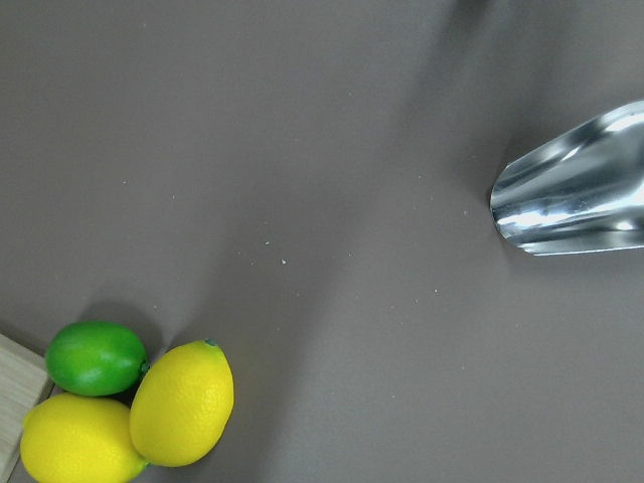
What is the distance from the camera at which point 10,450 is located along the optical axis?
0.35 meters

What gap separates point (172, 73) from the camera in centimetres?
36.7

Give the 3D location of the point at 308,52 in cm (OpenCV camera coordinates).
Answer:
(-1.2, -14.5, 36.1)

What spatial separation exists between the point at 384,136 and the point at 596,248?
17.3 cm

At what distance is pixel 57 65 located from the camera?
37.3 cm

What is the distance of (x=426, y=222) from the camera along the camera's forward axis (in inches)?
13.93

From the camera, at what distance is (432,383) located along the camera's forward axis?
35.2 cm

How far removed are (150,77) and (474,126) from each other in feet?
0.84

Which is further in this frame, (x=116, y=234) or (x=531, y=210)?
(x=116, y=234)

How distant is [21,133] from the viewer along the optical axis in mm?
374

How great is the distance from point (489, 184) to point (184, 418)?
27.3cm

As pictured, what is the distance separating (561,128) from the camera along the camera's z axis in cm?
34.9

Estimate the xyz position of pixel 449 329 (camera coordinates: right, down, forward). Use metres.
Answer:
(0.095, 0.068, 0.352)

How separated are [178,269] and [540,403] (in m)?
0.29

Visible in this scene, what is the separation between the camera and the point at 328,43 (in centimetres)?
36.0

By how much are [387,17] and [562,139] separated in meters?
0.16

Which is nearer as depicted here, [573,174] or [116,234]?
[573,174]

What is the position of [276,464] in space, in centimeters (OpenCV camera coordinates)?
(-3.6, 17.3, 35.9)

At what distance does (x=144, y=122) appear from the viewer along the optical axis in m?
0.37

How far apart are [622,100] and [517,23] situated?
9.7 cm
